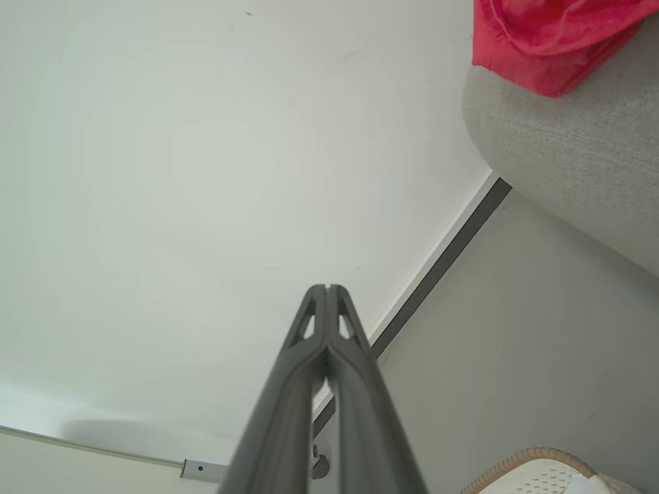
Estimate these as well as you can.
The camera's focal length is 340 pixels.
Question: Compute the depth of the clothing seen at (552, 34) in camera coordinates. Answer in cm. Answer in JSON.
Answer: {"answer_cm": 19.7}

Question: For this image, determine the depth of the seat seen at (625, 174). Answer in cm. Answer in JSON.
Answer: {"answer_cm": 20.1}

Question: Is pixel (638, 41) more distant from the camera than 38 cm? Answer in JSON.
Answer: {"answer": false}

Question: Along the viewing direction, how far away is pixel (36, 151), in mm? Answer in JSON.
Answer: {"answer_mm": 589}

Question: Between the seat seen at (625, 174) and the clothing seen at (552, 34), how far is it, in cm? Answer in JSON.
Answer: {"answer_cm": 9.4}

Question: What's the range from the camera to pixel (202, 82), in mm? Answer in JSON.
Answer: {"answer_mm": 570}

